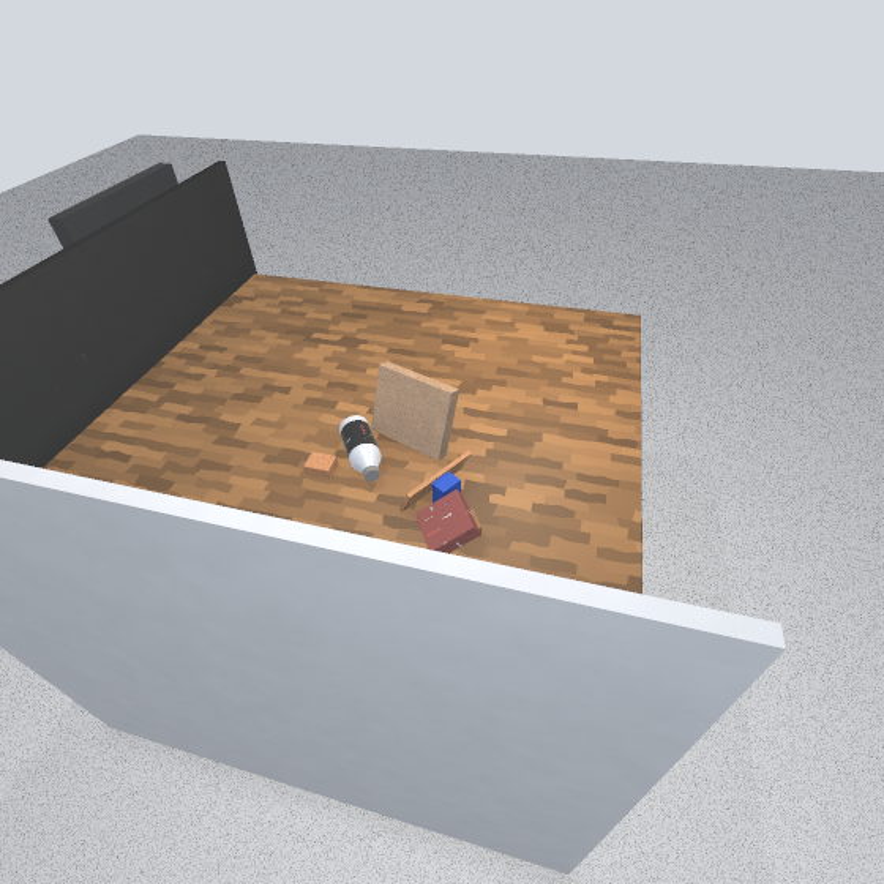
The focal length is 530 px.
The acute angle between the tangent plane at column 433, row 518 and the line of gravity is 65°.
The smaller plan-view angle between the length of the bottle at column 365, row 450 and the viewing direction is 19°.
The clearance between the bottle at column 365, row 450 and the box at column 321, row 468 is 0.021m.
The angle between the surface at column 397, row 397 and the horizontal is 70°.
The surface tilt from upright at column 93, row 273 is 0°.
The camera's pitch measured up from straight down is 46°.
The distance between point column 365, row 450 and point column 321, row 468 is 0.095m.
